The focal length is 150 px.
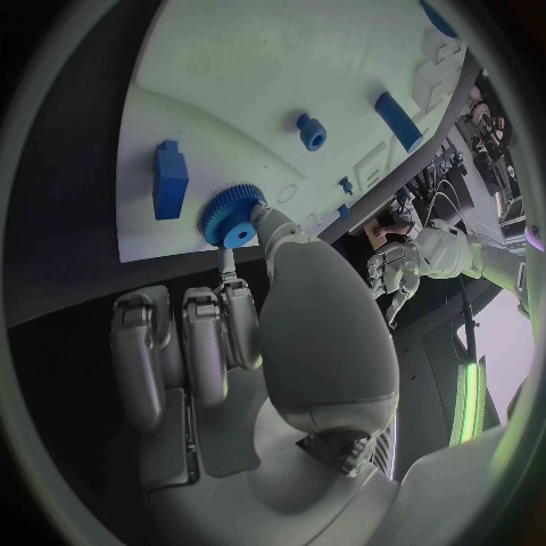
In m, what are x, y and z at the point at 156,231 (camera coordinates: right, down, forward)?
(-0.091, -0.027, 0.103)

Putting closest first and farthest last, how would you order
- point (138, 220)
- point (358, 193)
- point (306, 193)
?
point (138, 220) → point (306, 193) → point (358, 193)

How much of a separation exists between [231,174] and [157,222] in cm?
6.3

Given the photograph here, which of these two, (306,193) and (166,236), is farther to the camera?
(306,193)

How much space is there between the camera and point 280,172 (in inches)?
4.76

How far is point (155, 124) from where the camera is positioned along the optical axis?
45 mm

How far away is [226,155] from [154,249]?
9.7 centimetres

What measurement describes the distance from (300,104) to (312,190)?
4.61 inches

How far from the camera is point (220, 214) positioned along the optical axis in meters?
0.110

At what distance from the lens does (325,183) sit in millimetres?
176

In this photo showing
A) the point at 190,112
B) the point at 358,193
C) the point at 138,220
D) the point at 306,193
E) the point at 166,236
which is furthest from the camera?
the point at 358,193

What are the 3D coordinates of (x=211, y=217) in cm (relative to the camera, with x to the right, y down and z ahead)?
(-4.4, -3.4, 10.9)

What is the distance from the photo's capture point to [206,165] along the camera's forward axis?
0.081 meters

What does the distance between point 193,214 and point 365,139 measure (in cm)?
18.3

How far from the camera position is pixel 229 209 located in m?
0.111

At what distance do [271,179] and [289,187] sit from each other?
0.102 feet

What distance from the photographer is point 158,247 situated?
0.120m

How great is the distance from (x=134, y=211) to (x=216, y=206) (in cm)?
5.9

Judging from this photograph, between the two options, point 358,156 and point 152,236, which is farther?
point 358,156

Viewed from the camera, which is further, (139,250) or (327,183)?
(327,183)

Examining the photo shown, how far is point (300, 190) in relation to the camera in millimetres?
163

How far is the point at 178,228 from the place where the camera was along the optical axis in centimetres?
11.5

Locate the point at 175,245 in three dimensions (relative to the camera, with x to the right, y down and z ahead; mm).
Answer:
(-91, -22, 133)
